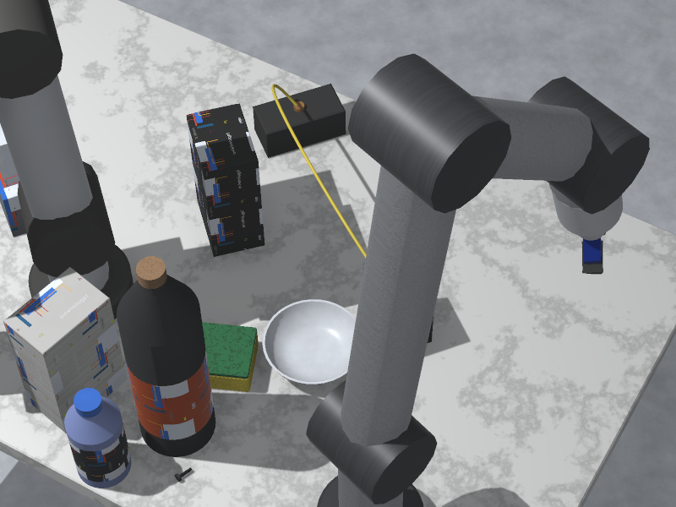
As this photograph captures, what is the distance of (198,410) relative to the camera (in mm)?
1804

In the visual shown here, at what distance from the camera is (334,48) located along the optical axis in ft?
11.102

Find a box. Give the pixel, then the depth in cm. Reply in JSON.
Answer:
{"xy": [226, 179], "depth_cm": 191.6}

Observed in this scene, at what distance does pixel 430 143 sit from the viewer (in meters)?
1.273

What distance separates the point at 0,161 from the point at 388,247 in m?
0.797

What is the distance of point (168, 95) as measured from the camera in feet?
7.192

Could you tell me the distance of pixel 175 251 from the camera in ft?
6.680

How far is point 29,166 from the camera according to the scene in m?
1.750

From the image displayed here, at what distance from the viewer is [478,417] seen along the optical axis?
1889 mm

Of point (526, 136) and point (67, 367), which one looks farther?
point (67, 367)

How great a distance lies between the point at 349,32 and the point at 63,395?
1.736m

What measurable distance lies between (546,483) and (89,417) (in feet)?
1.705

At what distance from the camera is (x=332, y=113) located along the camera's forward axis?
82.85 inches

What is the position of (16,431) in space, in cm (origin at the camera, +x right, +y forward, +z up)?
(-37.5, 188.3, -20.7)

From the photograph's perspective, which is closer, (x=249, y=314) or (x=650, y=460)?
(x=249, y=314)

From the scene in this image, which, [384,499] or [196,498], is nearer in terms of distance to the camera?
[384,499]

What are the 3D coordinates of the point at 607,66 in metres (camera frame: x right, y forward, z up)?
(0.559, 3.347, 0.388)

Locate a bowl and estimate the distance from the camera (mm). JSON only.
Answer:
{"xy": [310, 341], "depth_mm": 1949}

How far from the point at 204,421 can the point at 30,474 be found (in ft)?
3.443
